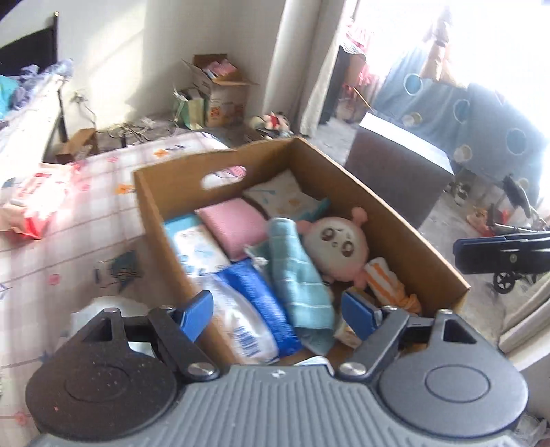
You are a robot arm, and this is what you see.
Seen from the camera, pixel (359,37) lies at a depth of 1.89 m.
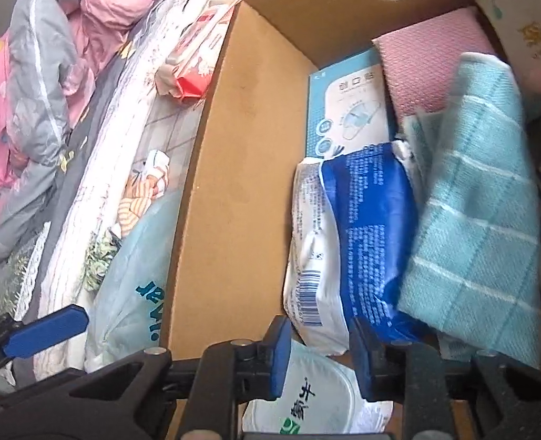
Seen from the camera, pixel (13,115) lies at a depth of 0.93 m.
